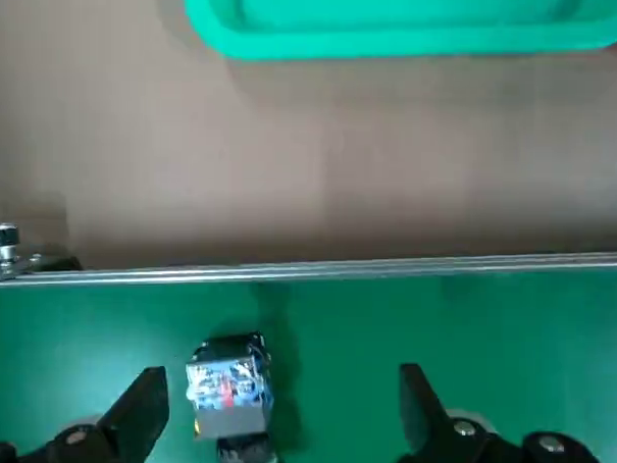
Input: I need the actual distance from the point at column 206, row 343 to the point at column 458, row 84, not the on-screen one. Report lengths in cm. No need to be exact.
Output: Just about 22 cm.
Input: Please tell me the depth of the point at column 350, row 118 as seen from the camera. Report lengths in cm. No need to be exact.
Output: About 26 cm from the camera.
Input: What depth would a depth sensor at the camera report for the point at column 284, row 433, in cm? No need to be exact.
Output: Looks like 22 cm.
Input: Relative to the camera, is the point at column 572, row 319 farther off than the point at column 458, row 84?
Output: no
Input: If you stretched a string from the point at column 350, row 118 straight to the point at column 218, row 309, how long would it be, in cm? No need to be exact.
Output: Straight line: 15 cm.
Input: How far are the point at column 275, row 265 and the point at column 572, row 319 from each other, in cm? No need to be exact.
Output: It comes to 16 cm.
